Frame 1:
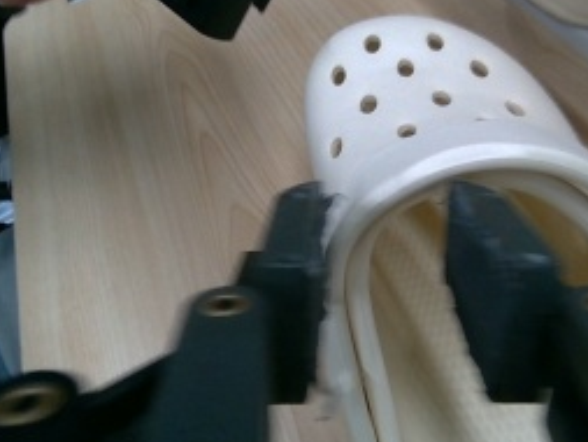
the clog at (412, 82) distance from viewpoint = 17.5 cm
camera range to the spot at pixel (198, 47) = 34.1 cm
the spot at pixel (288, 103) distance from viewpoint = 28.5 cm
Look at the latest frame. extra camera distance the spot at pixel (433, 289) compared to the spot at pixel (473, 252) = 11.9 cm
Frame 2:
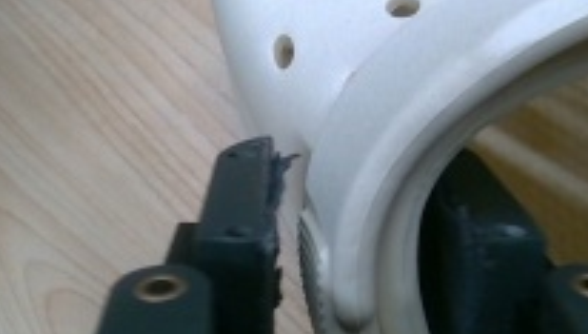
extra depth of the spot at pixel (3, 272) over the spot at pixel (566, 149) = 3.8 cm
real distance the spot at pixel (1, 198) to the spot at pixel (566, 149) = 18.5 cm
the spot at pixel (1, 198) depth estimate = 21.9 cm
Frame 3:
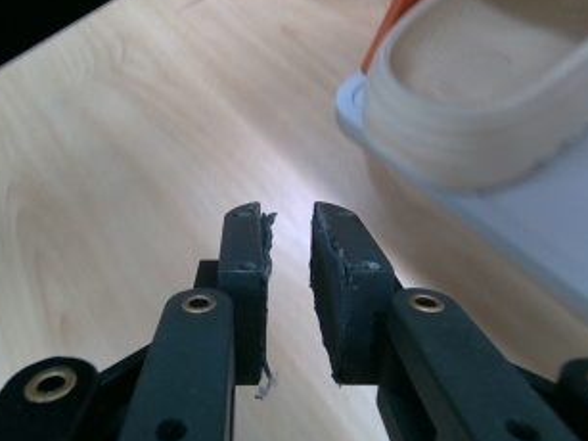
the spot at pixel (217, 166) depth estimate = 24.8 cm
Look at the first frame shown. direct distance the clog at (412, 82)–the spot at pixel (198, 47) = 20.8 cm
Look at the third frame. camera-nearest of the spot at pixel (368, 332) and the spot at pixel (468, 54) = the spot at pixel (368, 332)
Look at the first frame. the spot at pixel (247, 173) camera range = 27.1 cm
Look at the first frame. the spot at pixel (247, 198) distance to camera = 26.2 cm
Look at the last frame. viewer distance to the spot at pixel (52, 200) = 25.3 cm
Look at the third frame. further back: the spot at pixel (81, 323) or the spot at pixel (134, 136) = the spot at pixel (134, 136)
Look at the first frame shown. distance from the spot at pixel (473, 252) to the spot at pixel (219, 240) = 18.4 cm
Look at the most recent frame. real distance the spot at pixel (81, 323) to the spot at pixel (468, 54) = 23.6 cm
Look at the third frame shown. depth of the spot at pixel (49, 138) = 28.4 cm
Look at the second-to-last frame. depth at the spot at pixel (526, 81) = 7.8 cm
